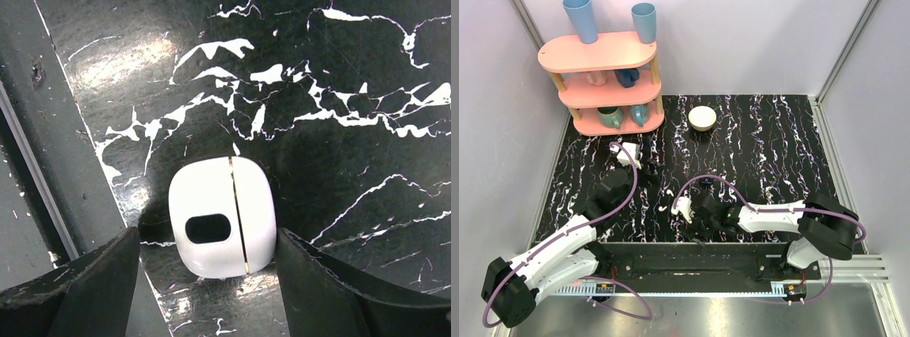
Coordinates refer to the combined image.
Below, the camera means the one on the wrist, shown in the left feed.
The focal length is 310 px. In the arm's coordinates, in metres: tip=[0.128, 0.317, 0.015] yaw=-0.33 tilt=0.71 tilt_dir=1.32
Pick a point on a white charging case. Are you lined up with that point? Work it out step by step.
White charging case: at (222, 215)
Where the gripper would land if it went straight down: (203, 233)
Offset right in the image ≈ 0.008 m
Offset up in the image ≈ 0.012 m
Image right, in the arm's axes = (cos(yaw), sin(yaw)) = (cos(-0.33), sin(-0.33)) = (0.946, -0.324)
Image up, in the arm's axes = (-sin(yaw), cos(yaw)) = (0.324, 0.946)
Move = offset right · image right + offset up · image up = 0.008 · (0.946, -0.324) + 0.012 · (0.324, 0.946) = (0.011, 0.009) m
New position = tip + move = (0.128, 0.317) + (0.011, 0.009) = (0.139, 0.326) m
Distance to move = √(0.011² + 0.009²) = 0.014 m
Lined up (within 0.02 m)? 0.014 < 0.02, so yes
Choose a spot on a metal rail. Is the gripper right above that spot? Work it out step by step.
Metal rail: at (17, 134)
Where the gripper would land if it went straight down: (203, 233)
Offset right in the image ≈ -0.092 m
Offset up in the image ≈ 0.048 m
Image right, in the arm's axes = (cos(yaw), sin(yaw)) = (cos(-0.33), sin(-0.33)) = (0.946, -0.324)
Image up, in the arm's axes = (-sin(yaw), cos(yaw)) = (0.324, 0.946)
Move = offset right · image right + offset up · image up = -0.092 · (0.946, -0.324) + 0.048 · (0.324, 0.946) = (-0.071, 0.075) m
New position = tip + move = (0.128, 0.317) + (-0.071, 0.075) = (0.057, 0.392) m
Distance to move = √((-0.071)² + 0.075²) = 0.103 m
Lined up (within 0.02 m)? 0.103 ≥ 0.02, so no
